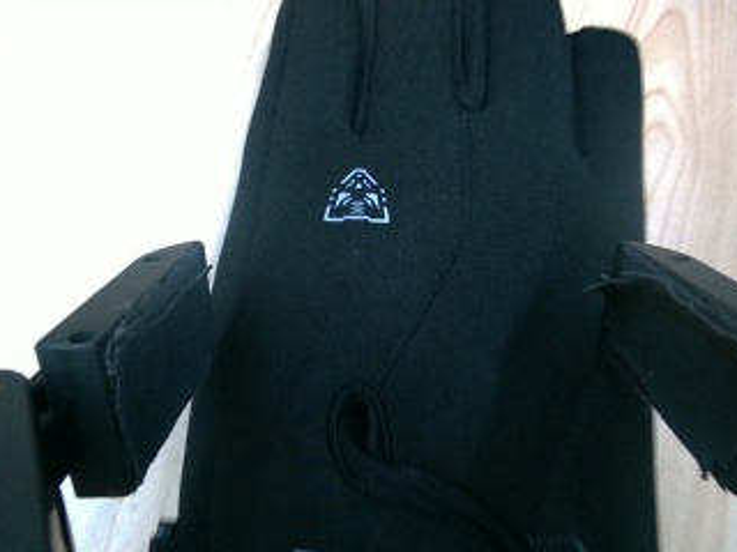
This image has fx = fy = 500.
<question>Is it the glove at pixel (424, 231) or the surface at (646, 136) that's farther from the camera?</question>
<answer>surface at (646, 136)</answer>
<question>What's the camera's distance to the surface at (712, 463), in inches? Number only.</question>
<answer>2.9</answer>
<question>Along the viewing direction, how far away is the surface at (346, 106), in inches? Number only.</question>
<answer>5.6</answer>
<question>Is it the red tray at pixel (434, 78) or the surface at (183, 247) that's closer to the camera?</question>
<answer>no red tray in view</answer>
